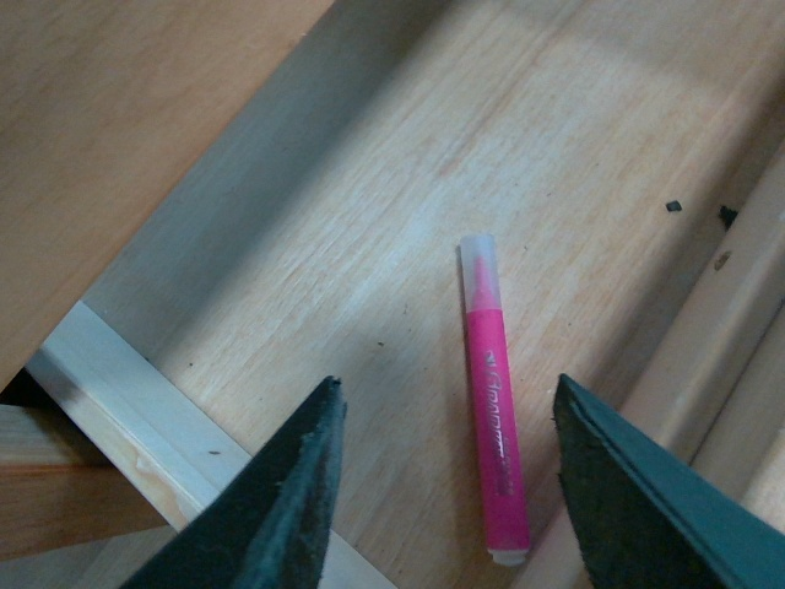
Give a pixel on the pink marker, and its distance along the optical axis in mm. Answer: 493,430, 195 mm
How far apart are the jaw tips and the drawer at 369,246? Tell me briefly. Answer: The drawer at 369,246 is located 153 mm from the end effector's fingertips.
